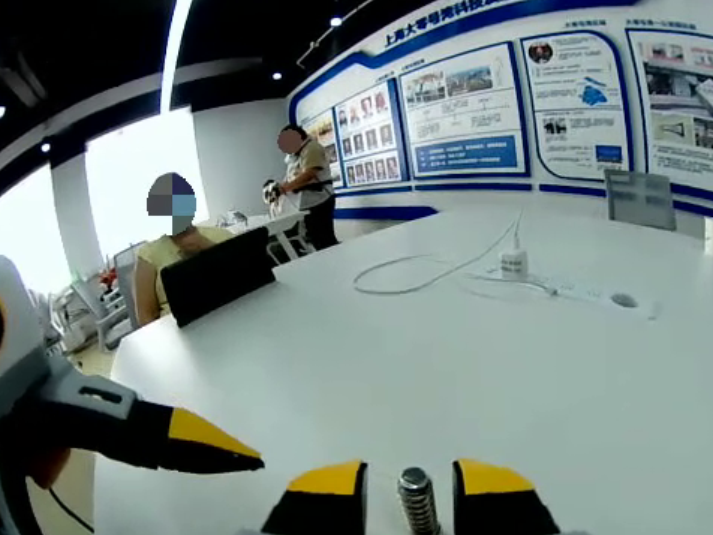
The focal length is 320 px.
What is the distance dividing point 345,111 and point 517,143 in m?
2.17

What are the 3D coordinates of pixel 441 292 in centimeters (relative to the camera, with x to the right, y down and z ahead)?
(11.7, 3.4, 42.4)

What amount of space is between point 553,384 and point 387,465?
14.8cm

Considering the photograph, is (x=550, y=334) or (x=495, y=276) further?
(x=495, y=276)

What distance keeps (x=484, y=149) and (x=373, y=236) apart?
1.81m

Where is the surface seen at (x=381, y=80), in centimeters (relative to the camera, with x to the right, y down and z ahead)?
(16.2, -191.5, 280.1)

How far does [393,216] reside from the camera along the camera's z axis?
340.0 cm

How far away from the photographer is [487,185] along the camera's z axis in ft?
7.54

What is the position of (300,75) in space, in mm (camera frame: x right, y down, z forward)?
(-924, -2800, 3948)

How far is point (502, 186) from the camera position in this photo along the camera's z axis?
7.185 ft

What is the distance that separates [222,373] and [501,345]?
30.9 centimetres

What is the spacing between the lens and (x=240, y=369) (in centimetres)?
33.6

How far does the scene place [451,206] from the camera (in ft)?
8.80

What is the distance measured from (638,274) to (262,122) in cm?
500.1

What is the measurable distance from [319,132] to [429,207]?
2.06 m

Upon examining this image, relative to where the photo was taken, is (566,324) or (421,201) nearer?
(566,324)

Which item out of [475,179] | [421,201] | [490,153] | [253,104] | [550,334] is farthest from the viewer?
[253,104]

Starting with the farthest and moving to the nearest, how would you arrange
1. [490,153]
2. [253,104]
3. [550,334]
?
[253,104]
[490,153]
[550,334]

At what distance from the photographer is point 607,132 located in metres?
1.36

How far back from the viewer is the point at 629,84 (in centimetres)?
110.5

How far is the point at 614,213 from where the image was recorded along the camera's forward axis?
1213mm

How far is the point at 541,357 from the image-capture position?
24.1 cm

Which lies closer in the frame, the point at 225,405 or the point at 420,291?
the point at 225,405
